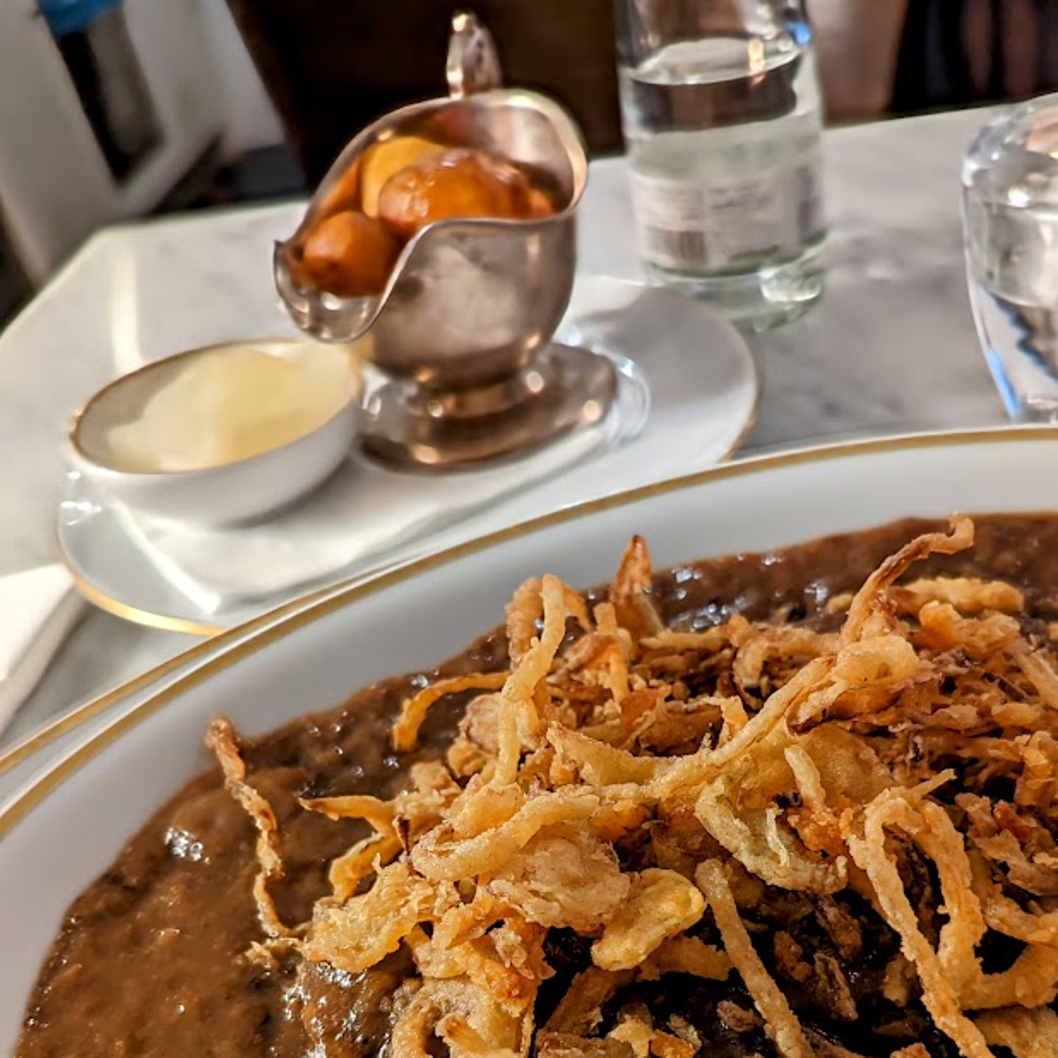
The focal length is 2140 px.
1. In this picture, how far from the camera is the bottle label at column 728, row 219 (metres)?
~0.704 metres
